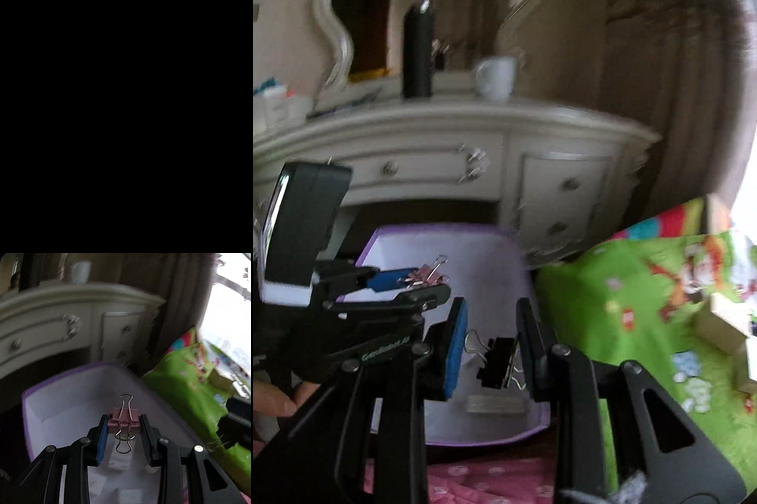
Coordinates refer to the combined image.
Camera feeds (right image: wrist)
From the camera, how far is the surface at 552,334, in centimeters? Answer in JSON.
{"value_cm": 9}
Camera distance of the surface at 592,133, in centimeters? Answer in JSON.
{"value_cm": 40}
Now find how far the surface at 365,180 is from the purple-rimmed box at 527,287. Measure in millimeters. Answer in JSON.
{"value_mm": 380}
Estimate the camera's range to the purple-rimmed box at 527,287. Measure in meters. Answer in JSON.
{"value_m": 0.31}
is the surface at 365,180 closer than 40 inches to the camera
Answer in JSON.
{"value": true}
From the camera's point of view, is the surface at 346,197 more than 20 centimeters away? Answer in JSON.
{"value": true}
